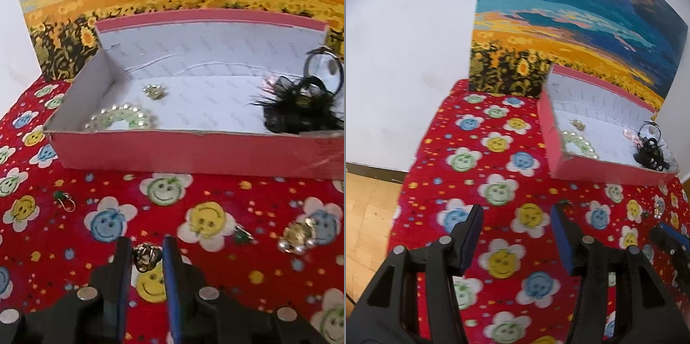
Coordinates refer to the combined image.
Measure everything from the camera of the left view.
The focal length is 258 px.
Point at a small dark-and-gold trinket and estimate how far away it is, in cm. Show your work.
Position in the image: (145, 257)
Endpoints: (146, 243), (148, 271)
Apparent span = sqrt((148 - 146)^2 + (271 - 243)^2) = 28 px
Actual span: about 1.4 cm
Distance from the camera = focal length * actual span / apparent span = 258 * 1.4 / 28 = 12.9 cm
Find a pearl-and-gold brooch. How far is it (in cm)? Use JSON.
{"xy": [298, 235], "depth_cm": 15.2}
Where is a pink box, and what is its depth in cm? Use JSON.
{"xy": [212, 153], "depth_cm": 17.6}
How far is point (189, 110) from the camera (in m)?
0.253
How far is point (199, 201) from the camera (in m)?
0.188
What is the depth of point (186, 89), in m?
0.281
